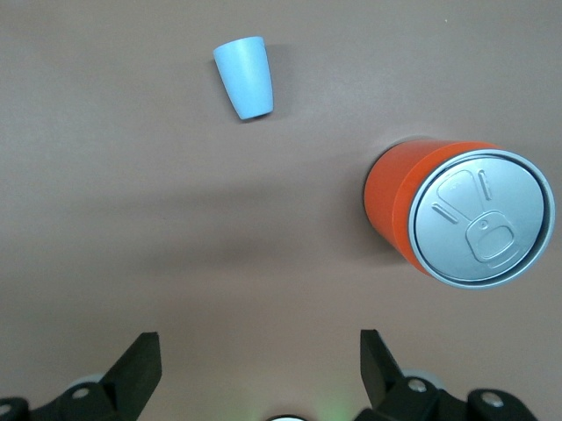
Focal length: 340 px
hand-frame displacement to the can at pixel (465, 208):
22 centimetres right, then 4 centimetres up, then 22 centimetres forward.
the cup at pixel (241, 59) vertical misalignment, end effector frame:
24 centimetres up.
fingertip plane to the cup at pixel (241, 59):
35 centimetres.
